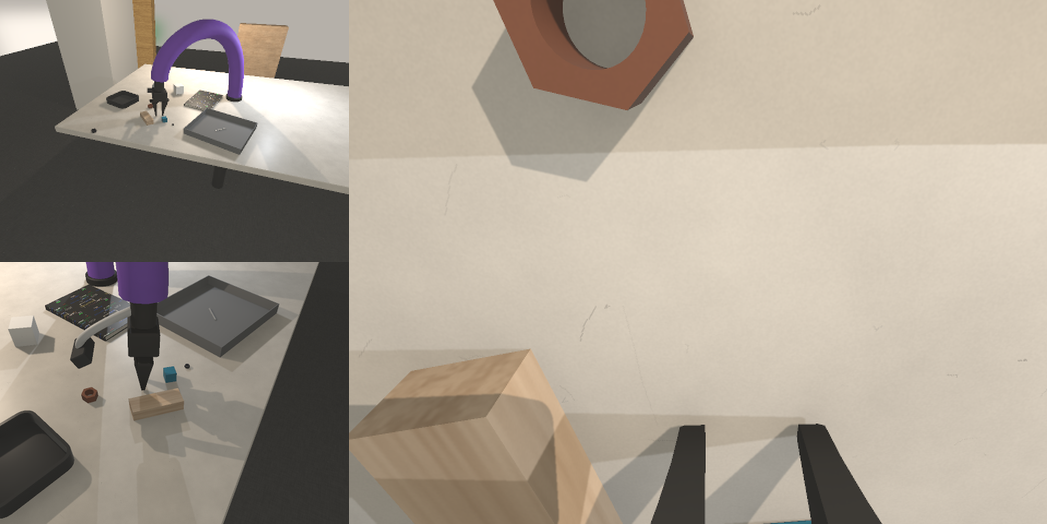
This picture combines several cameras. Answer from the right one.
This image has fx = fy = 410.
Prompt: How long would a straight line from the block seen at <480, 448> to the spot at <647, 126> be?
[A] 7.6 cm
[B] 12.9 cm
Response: A

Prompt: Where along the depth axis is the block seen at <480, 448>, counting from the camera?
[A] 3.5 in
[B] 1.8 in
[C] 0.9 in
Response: A

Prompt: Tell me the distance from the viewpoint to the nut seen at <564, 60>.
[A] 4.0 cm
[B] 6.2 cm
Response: B

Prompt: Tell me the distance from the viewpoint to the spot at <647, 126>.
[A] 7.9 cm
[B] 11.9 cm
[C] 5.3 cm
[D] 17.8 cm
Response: A

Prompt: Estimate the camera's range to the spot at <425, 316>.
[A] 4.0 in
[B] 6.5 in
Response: A

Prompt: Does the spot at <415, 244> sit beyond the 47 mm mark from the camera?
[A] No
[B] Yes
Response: B

